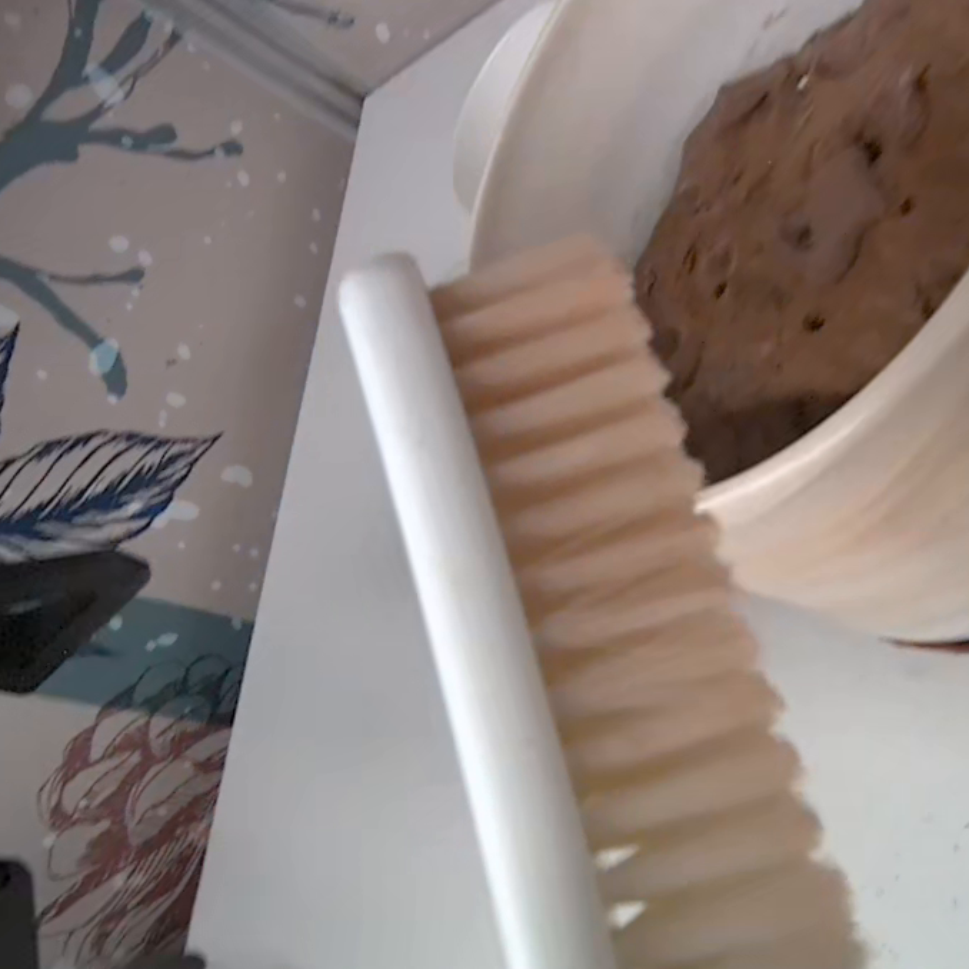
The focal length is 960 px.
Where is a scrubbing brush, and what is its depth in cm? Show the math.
Position in the image: (671, 901)
Endpoints: (480, 853), (797, 795)
Apparent size = sqrt((797 - 480)^2 + (853 - 795)^2) = 322 px
Actual size ≈ 3.1 cm
Depth = focal length * actual size / apparent size = 960 * 3.1 / 322 = 9.2 cm
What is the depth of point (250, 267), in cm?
84.5
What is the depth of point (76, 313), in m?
0.754
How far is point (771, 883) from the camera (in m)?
0.090
